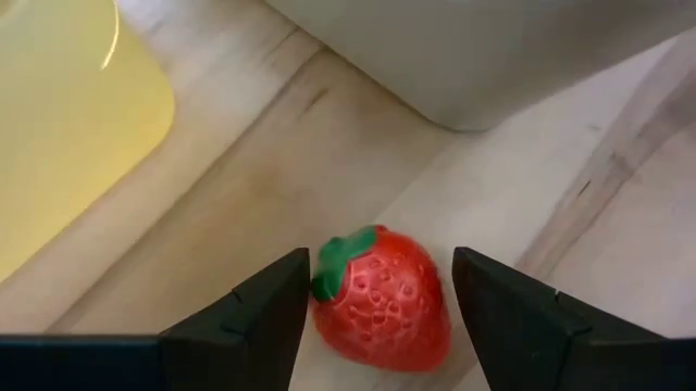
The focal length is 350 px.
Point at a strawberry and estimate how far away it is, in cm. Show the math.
Pixel: (383, 295)
Endpoints: (313, 298), (444, 298)
Apparent size = 444 - 313 = 131 px
Real size ≈ 3.6 cm
Distance = focal length · real size / apparent size = 350 · 3.6 / 131 = 9.6 cm
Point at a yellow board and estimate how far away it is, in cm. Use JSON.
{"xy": [65, 120], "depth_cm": 8.3}
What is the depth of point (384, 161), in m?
0.121
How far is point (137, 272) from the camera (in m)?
0.115
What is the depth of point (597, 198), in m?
0.121
